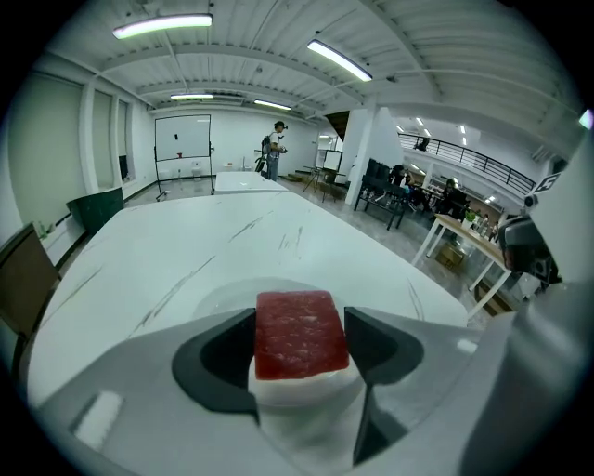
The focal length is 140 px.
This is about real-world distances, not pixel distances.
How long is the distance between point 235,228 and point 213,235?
0.06 meters

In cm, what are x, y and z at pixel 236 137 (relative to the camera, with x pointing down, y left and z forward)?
(-376.3, 231.8, 426.2)

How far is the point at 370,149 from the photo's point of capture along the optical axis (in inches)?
120.95

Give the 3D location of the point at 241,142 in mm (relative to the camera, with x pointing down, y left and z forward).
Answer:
(-3628, 2155, 4469)

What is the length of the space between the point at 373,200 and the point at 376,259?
10.515ft

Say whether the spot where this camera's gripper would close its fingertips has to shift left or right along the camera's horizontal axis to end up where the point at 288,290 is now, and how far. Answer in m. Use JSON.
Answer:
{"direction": "left", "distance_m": 0.022}

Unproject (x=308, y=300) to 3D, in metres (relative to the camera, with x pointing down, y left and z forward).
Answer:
(0.049, -0.008, 0.103)

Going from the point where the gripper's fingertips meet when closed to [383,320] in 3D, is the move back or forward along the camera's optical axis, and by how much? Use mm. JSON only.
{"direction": "back", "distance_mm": 32}

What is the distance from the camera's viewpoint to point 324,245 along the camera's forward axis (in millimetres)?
297

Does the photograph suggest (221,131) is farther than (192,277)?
Yes

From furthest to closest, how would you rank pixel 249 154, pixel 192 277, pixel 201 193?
1. pixel 249 154
2. pixel 201 193
3. pixel 192 277

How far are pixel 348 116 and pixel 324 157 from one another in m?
2.11

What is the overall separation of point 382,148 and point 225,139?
5.32 meters

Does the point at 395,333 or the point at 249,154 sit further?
the point at 249,154

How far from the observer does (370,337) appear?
0.247 feet

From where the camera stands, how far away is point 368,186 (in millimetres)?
3110

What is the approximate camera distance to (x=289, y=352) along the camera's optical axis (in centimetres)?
8.3

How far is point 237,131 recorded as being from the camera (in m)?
4.16

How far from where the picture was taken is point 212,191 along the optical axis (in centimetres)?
308.5

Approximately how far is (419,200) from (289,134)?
5372mm

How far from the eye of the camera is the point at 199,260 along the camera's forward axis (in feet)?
0.66

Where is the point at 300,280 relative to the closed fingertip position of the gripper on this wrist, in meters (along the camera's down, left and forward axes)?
(0.010, 0.006, 0.095)

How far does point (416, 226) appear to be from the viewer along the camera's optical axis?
243.2cm

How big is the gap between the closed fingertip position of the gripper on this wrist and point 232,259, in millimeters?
162

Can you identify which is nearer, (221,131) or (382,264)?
(382,264)

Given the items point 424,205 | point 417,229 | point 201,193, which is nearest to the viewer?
point 417,229

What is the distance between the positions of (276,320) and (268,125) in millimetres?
6443
